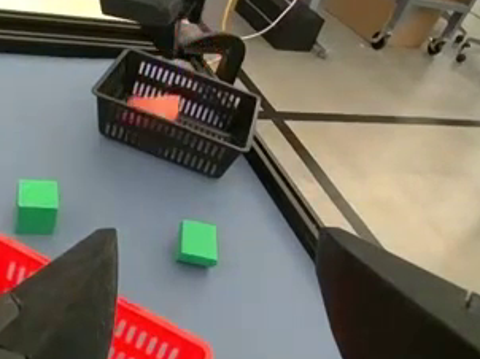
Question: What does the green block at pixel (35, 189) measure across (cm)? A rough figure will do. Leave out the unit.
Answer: 3

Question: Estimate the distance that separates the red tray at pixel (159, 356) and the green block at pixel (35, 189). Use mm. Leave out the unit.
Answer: 158

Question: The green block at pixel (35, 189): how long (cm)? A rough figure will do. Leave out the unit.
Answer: 4

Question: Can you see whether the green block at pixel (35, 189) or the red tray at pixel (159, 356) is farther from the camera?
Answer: green block

